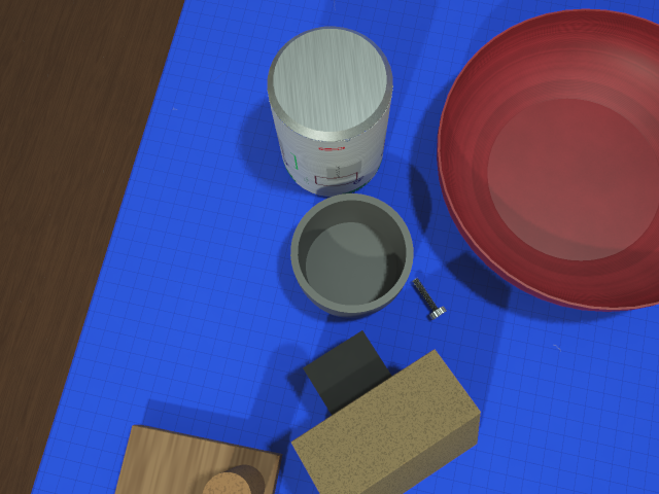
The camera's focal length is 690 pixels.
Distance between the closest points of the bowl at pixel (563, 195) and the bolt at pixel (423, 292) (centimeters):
4.3cm
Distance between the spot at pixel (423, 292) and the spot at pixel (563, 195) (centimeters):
12.2cm
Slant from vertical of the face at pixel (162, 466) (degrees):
90°
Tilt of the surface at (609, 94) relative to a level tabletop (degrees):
25°
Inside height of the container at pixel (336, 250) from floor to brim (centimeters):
4.2cm
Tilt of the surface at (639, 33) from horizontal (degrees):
80°
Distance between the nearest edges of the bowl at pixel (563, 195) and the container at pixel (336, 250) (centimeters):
2.9cm
